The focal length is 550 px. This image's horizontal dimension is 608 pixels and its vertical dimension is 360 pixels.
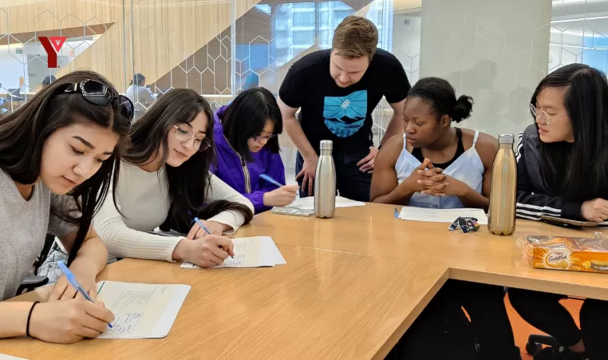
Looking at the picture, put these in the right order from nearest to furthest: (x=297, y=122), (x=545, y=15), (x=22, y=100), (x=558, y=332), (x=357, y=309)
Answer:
(x=357, y=309) < (x=558, y=332) < (x=297, y=122) < (x=545, y=15) < (x=22, y=100)

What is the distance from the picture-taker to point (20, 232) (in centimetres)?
114

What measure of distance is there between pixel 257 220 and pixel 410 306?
3.11 ft

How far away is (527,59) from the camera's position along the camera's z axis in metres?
3.41

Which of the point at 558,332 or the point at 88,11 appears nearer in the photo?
the point at 558,332

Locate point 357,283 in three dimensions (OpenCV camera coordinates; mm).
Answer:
(119, 230, 1213)

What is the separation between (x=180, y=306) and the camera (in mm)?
1050

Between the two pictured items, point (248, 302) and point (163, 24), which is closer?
point (248, 302)

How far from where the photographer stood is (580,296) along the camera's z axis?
1.23 m

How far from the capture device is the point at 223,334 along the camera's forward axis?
0.93 metres

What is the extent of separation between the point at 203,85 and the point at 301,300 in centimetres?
374

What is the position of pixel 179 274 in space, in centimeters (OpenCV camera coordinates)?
(-29, 22, 127)

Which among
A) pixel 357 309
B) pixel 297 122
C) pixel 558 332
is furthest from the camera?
pixel 297 122

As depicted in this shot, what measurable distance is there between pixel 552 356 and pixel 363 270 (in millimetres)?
958

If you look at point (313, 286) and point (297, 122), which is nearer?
point (313, 286)

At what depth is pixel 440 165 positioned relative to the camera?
7.50 feet

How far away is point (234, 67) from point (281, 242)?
3063 mm

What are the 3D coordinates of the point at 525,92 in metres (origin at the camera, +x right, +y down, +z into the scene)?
(1.39, -0.55, 3.45)

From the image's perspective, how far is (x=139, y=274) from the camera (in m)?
1.26

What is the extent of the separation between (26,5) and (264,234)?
3.61m

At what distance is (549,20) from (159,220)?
2.74 metres

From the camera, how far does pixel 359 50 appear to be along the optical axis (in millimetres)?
2424

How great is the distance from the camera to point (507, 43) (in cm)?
345
